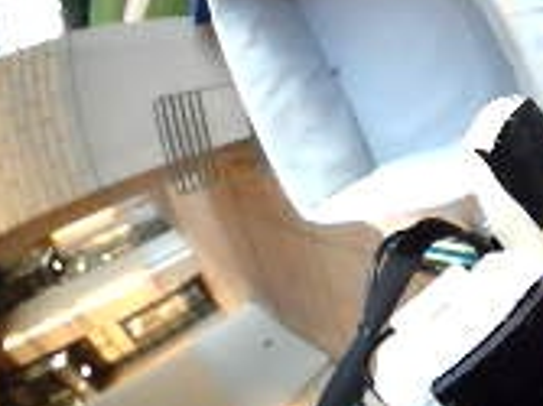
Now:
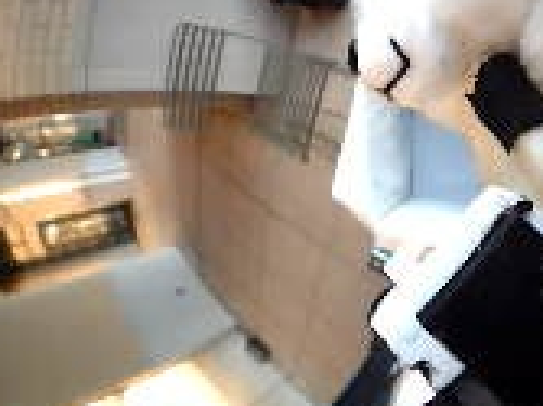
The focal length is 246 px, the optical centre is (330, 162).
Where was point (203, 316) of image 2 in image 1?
[296, 360]
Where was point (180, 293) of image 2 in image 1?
[268, 345]
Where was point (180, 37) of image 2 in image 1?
[161, 111]
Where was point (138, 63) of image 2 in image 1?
[138, 147]
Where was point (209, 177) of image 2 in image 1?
[255, 226]
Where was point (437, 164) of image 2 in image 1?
[384, 115]
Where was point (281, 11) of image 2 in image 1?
hidden
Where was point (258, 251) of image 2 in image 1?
[322, 281]
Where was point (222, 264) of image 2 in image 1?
[297, 305]
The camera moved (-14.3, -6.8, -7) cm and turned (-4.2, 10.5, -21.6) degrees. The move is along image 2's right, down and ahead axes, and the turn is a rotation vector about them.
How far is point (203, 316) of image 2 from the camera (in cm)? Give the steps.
Same point in image 1: (296, 360)
Lens distortion: too large to triangulate
Depth ≈ 276.3 cm
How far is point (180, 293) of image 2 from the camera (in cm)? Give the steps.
Same point in image 1: (268, 345)
Lens distortion: too large to triangulate
Depth ≈ 296.2 cm
